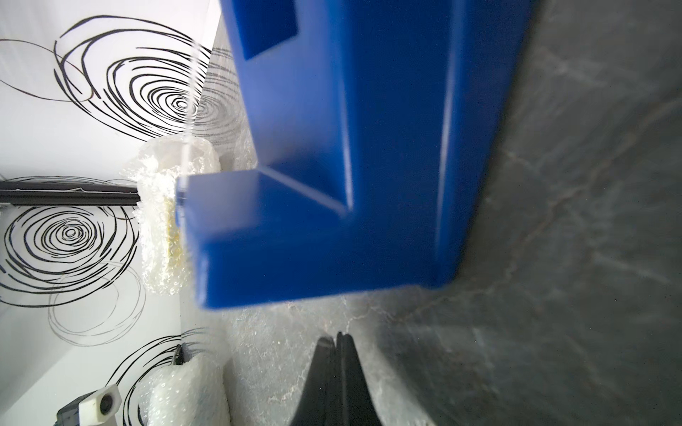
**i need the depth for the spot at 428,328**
Roughly 7.8 cm.

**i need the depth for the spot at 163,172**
Roughly 22.7 cm.

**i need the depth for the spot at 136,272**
Roughly 70.6 cm.

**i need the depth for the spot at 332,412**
Roughly 6.3 cm.

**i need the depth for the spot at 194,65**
Roughly 40.1 cm.

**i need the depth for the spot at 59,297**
Roughly 60.7 cm.

